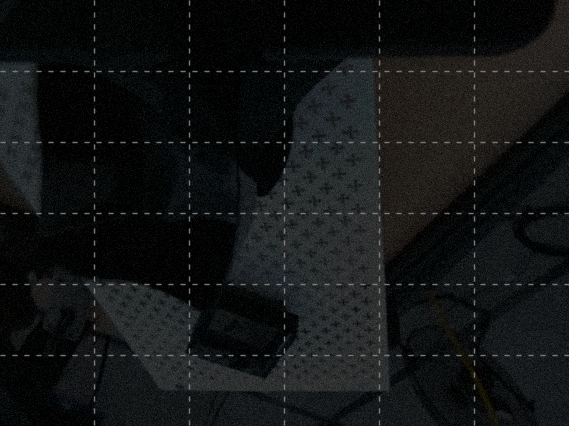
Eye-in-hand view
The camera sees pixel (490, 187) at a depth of 34.3 centimetres.
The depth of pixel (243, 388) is 35.1 centimetres.
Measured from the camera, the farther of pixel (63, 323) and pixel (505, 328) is pixel (505, 328).
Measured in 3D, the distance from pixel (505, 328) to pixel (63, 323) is 184.3 centimetres.
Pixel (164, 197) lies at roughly 13.8 centimetres from the camera.
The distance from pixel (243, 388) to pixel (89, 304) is 26.6 centimetres.
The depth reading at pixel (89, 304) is 49.7 centimetres.
